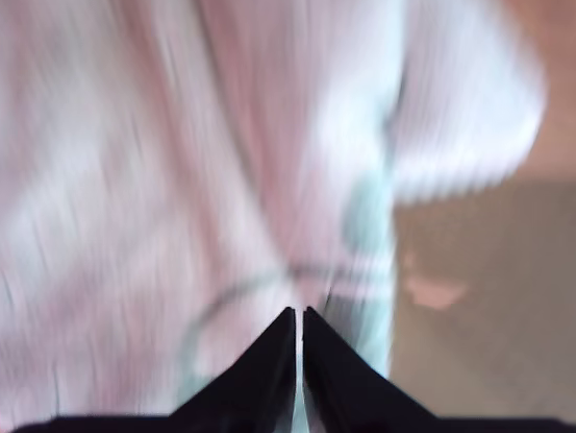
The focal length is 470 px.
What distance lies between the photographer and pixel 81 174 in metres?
0.169

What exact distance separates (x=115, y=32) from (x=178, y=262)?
87 millimetres

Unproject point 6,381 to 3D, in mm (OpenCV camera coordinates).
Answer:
(-103, 60, 174)

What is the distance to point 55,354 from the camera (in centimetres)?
17.2

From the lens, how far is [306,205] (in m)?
0.167

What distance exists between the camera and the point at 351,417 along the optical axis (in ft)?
0.249

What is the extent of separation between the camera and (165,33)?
17.2 centimetres

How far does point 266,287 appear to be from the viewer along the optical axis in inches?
6.60

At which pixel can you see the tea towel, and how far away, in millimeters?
(160,157), 169 millimeters

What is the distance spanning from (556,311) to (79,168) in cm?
17.2

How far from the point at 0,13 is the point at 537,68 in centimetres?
18.9

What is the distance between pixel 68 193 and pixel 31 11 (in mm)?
66

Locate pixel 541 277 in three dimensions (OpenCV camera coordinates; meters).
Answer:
(0.086, 0.020, 0.160)

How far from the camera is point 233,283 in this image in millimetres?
169

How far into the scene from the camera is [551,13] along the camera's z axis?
0.521 feet
